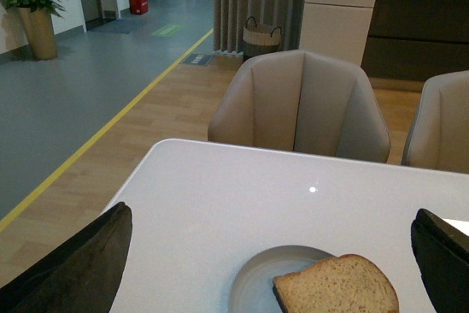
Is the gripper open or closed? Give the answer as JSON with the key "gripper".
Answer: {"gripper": "open"}
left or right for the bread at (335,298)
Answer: Right.
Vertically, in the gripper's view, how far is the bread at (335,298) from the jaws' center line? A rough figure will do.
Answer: 32 centimeters down.
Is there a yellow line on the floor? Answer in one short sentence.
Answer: Yes, there is a yellow line on the floor.
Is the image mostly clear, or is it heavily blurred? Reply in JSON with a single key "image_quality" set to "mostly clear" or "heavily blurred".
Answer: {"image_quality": "mostly clear"}
